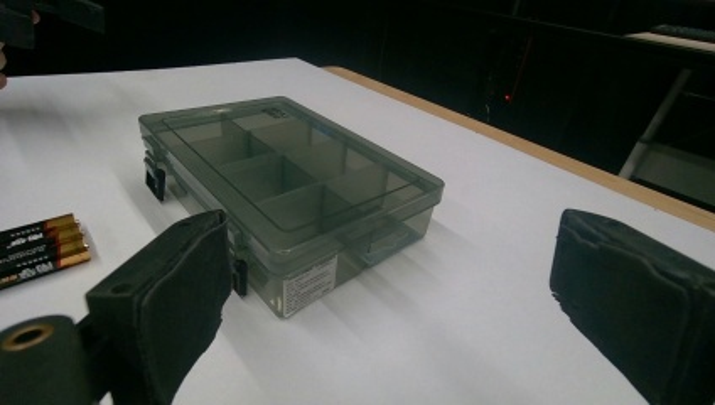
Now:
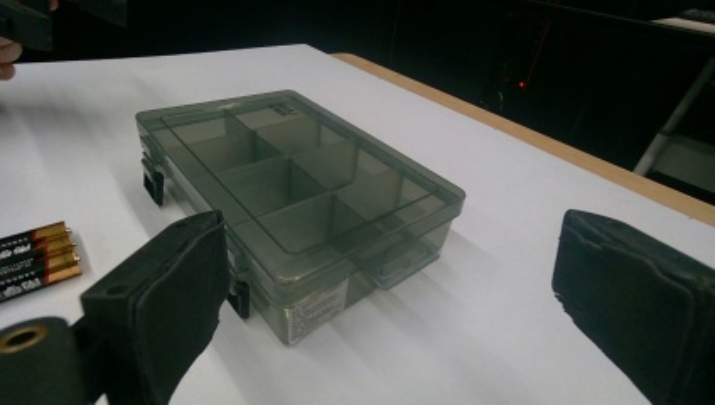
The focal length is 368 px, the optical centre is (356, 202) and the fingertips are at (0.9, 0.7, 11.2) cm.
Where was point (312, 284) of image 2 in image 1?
[305, 256]
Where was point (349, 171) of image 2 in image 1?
[338, 165]
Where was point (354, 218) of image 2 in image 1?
[342, 203]
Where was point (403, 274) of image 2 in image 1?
[388, 251]
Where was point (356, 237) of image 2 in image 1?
[343, 217]
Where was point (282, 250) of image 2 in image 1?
[277, 228]
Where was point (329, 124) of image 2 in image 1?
[319, 125]
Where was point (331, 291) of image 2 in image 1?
[322, 267]
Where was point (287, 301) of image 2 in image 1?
[282, 271]
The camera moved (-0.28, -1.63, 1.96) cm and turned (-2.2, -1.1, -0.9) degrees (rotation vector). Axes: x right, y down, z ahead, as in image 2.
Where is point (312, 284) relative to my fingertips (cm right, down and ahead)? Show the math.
Same point in image 1: (305, 256)
Lens distortion: small
Corrected for the turn = (305, 256) rotated by (2.2, 1.1, 0.9) degrees = (312, 241)
Disparity in y = 241 - 284 = -43 px
Pixels from centre = 241 - 202 = 39 px
Depth = (focal length · move down - pixels from centre · move ahead) / disparity = (368 · (-1.63) - 39 · 1.96) / (-43) = (-599.84 - 76.44) / (-43) = -676.28 / (-43) = 15.7 cm
Right of the camera = (x - centre x) · depth / focal length = (312 - 356) · 15.7 / 368 = -1.9 cm
Down from the camera = (y - centre y) · depth / focal length = (284 - 202) · 15.7 / 368 = 3.5 cm
From the fingertips = (right, down, depth) - fingertips = (-1.9, 3.5, 15.7) - (0.9, 0.7, 11.2) = (-2.8, 2.8, 4.5) cm
Between the fingers? no
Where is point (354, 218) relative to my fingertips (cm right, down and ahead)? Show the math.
Same point in image 1: (342, 203)
Lens distortion: small
Corrected for the turn = (342, 203) rotated by (2.2, 1.1, 0.9) degrees = (349, 189)
Disparity in y = 189 - 218 = -29 px
Pixels from centre = 189 - 202 = -13 px
Depth = (focal length · move down - pixels from centre · move ahead) / disparity = (368 · (-1.63) - (-13) · 1.96) / (-29) = (-599.84 - (-25.48)) / (-29) = -574.36 / (-29) = 19.8 cm
Right of the camera = (x - centre x) · depth / focal length = (354 - 356) · 19.8 / 368 = -0.1 cm
Down from the camera = (y - centre y) · depth / focal length = (218 - 202) · 19.8 / 368 = 0.9 cm
From the fingertips = (right, down, depth) - fingertips = (-0.1, 0.9, 19.8) - (0.9, 0.7, 11.2) = (-1.0, 0.2, 8.6) cm
Between the fingers? no
